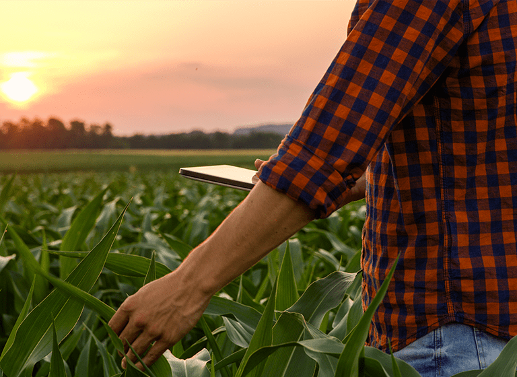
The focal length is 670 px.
Input: quick q: the shirt cuff farther from cam than the tablet?
Output: Nope.
Input: What distance is pixel (330, 293) from the camera at? Answer in millimeters.
Output: 1278 mm.
Input: Give me the range from the camera to pixel (505, 289). Answer in millimeters.
Output: 1192 mm.
Input: Report the depth value at pixel (211, 252). Answer in millimeters.
Output: 1099 mm.
Input: Determine the distance from the tablet at (221, 176) to the shirt cuff at (305, 178). Answer in millimeters.
Output: 291 mm.
